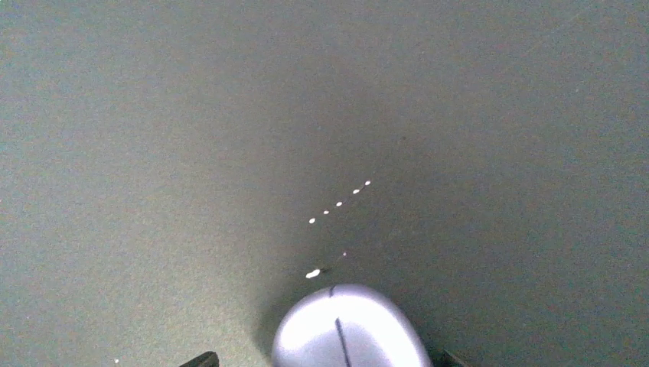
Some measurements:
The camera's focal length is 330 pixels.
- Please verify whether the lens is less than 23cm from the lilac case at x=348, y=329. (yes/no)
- yes
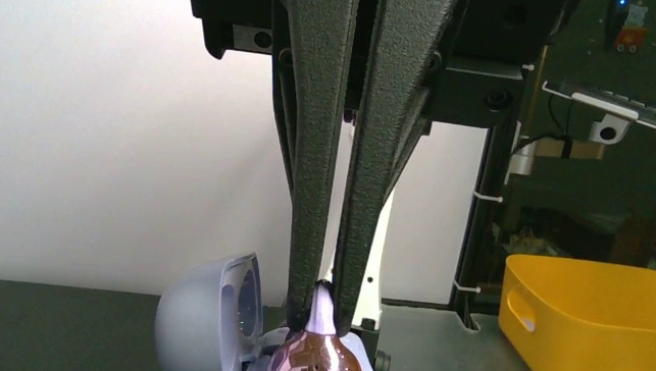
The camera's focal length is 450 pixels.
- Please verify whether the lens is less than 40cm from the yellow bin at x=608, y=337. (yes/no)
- no
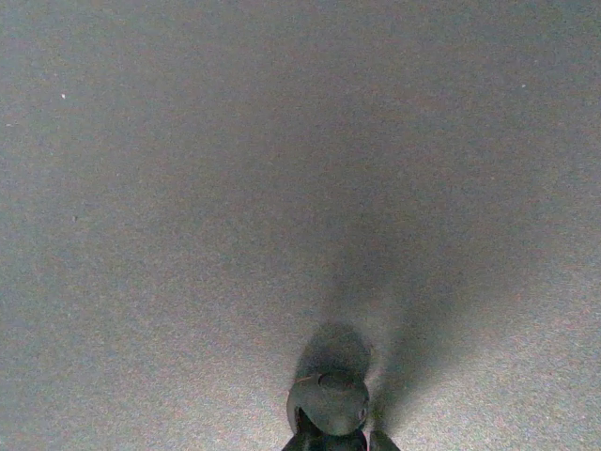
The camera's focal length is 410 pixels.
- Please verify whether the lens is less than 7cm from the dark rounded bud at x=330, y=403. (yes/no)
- no
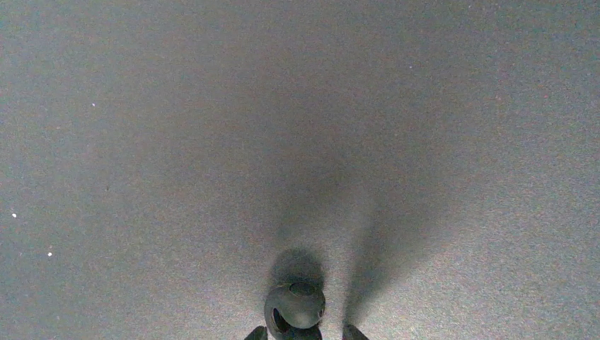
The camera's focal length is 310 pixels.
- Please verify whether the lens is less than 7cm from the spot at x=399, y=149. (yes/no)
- no
